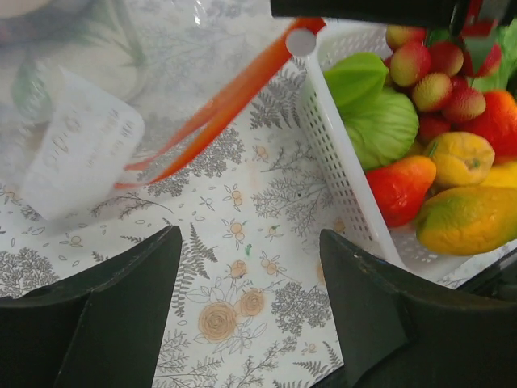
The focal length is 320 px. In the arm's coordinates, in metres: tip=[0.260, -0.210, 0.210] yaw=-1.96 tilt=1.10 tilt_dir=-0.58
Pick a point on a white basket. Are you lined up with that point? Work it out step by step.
White basket: pixel (340, 40)
Going straight down, the gripper lands at: (184, 246)
Error right in the image ≈ 0.123 m
Error up in the image ≈ 0.196 m
Image right, in the arm's axes = (cos(yaw), sin(yaw)) = (cos(-1.96), sin(-1.96)) = (-0.379, -0.925)
Image up, in the arm's axes = (-sin(yaw), cos(yaw)) = (0.925, -0.379)
Move = error right × image right + error up × image up = 0.123 × (-0.379, -0.925) + 0.196 × (0.925, -0.379) = (0.135, -0.188) m
Target = tip + move = (0.260, -0.210) + (0.135, -0.188) = (0.395, -0.398) m
Length of the move = √(0.135² + (-0.188)²) = 0.231 m
Lined up (within 0.02 m)? 0.231 ≥ 0.02, so no
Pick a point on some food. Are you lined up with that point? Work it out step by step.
Food: pixel (399, 185)
Going straight down, the gripper lands at: (184, 246)
Error right in the image ≈ 0.181 m
Error up in the image ≈ 0.057 m
Image right, in the arm's axes = (cos(yaw), sin(yaw)) = (cos(-1.96), sin(-1.96)) = (-0.379, -0.925)
Image up, in the arm's axes = (-sin(yaw), cos(yaw)) = (0.925, -0.379)
Move = error right × image right + error up × image up = 0.181 × (-0.379, -0.925) + 0.057 × (0.925, -0.379) = (-0.016, -0.189) m
Target = tip + move = (0.260, -0.210) + (-0.016, -0.189) = (0.244, -0.399) m
Length of the move = √((-0.016)² + (-0.189)²) = 0.190 m
Lined up (within 0.02 m)? 0.190 ≥ 0.02, so no
